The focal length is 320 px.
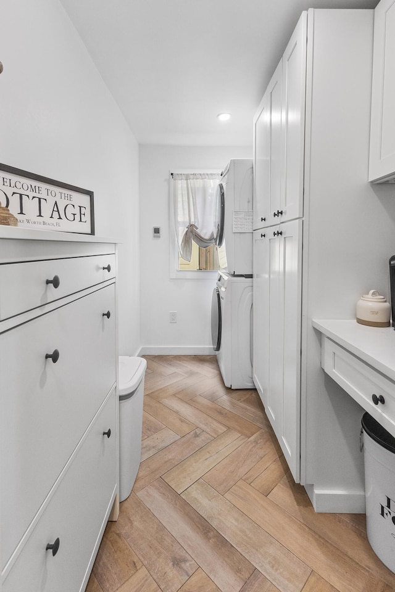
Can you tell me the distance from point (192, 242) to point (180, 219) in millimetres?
281

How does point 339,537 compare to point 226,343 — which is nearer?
point 339,537

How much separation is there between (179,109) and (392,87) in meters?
1.88

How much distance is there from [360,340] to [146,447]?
1427 millimetres

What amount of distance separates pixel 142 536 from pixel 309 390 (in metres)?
0.93

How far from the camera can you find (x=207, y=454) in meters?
1.91

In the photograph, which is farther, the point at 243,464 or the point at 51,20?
the point at 243,464

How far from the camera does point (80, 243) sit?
3.15 feet

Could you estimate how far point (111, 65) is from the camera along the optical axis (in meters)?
2.06

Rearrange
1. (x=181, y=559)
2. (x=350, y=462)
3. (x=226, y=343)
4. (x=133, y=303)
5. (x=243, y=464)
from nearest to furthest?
(x=181, y=559)
(x=350, y=462)
(x=243, y=464)
(x=226, y=343)
(x=133, y=303)

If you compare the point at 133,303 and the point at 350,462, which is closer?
the point at 350,462

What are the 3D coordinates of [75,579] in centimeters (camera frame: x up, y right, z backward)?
(-82, -35, -93)

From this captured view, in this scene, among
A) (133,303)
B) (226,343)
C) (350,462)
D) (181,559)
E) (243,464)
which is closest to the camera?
(181,559)

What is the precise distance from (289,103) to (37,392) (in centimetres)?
163

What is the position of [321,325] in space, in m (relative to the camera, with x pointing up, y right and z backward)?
(-0.12, 0.51, -1.33)

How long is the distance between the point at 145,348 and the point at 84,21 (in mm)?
2931

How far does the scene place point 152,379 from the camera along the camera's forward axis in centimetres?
304

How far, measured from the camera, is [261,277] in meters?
2.25

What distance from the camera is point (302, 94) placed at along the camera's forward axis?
4.46 ft

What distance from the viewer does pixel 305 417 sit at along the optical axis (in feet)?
4.73

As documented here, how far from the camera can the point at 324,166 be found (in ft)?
4.51

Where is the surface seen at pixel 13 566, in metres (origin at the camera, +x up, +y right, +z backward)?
(-0.51, -0.35, -0.61)

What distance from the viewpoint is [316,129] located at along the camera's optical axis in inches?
53.5
